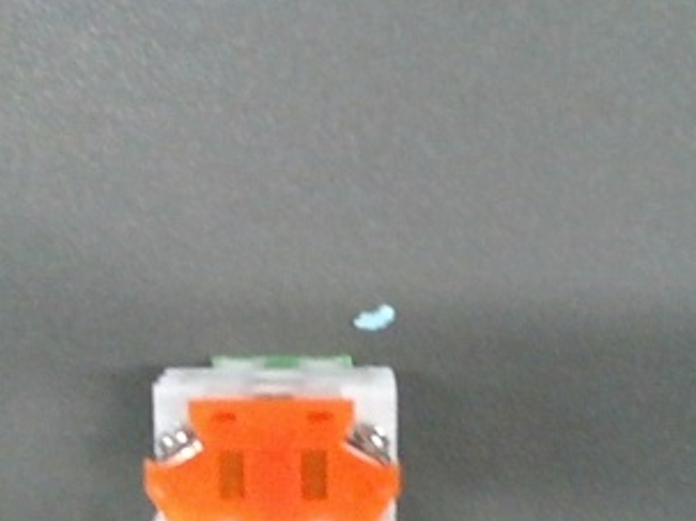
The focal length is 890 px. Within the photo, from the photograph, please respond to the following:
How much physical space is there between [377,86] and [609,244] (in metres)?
0.05

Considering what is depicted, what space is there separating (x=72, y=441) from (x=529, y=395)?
8.1 cm

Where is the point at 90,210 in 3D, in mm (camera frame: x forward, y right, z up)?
(150, -43, 8)

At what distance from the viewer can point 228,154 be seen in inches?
5.87

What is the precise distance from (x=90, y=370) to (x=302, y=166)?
0.05m

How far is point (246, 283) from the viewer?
0.15 meters

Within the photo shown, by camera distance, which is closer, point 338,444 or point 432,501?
point 338,444

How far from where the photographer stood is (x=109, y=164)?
0.15 m

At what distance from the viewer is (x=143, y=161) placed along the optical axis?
0.488 feet

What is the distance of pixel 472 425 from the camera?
0.508ft

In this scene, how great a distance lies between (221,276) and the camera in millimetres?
151

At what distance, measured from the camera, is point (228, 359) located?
153mm

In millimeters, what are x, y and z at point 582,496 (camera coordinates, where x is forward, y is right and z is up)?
(157, 42, -43)

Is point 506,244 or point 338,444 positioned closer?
point 338,444

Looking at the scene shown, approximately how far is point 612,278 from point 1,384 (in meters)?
0.11

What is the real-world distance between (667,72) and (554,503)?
7.6 centimetres

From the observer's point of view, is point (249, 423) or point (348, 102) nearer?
point (249, 423)

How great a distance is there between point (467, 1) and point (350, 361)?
0.06 meters

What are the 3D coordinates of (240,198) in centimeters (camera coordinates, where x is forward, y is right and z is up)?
(15.0, -1.8, 1.0)

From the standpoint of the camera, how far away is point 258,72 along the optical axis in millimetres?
148

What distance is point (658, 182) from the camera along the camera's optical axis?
15.1cm
